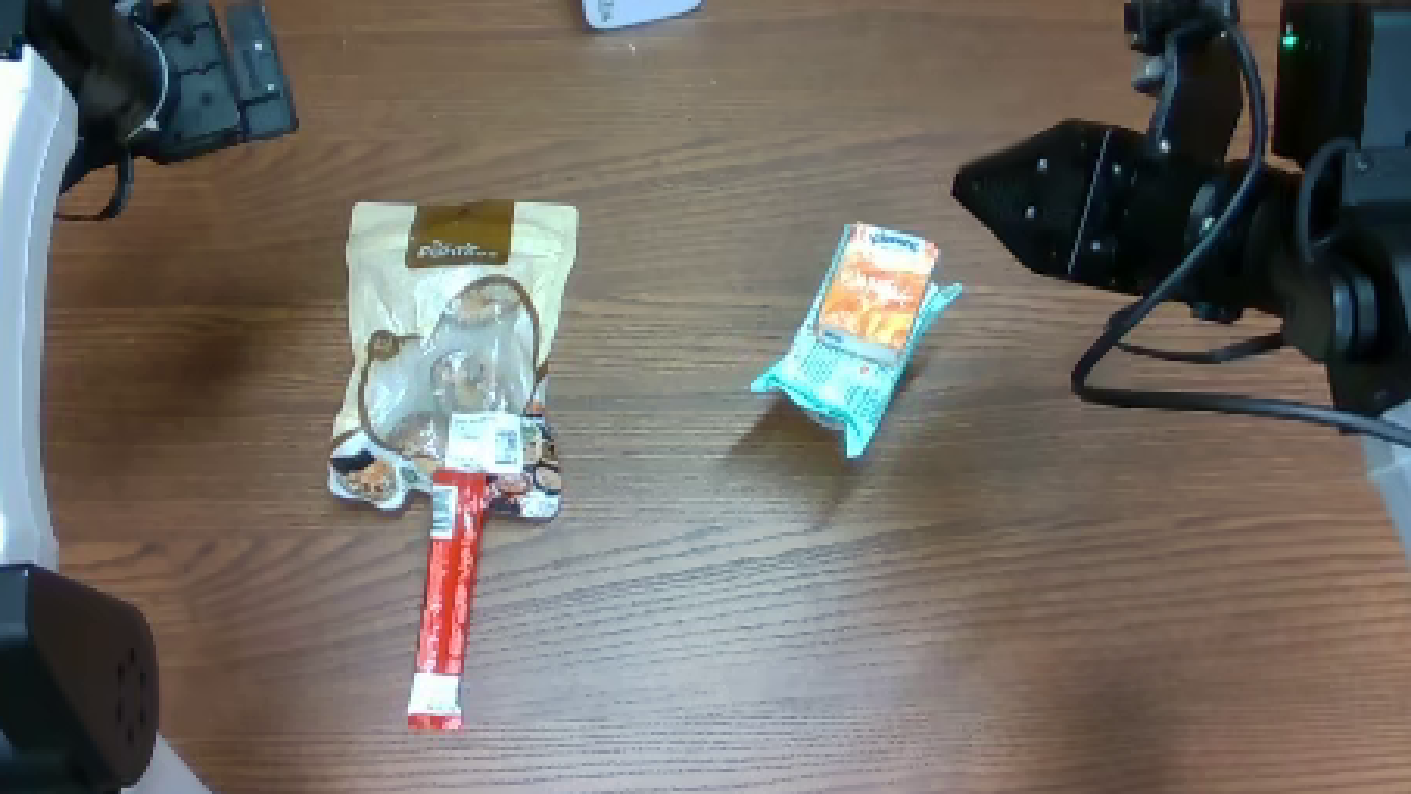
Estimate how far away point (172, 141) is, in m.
0.664
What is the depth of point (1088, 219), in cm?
58.5
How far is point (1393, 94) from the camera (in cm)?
49.0
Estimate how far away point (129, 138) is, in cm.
64.7
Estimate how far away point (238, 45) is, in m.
0.687
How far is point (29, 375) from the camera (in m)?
0.473
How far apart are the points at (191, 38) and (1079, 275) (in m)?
0.415
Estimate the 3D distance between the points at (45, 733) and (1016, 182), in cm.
48.2
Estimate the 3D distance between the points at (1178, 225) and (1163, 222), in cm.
0.7
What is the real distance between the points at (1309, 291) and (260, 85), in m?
0.470
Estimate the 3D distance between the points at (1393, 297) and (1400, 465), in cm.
5.5
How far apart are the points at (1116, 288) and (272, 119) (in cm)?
39.7
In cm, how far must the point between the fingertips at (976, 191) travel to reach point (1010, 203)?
1.7
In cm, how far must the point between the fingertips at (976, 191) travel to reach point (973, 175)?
1.8
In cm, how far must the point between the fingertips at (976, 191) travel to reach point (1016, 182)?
1.9
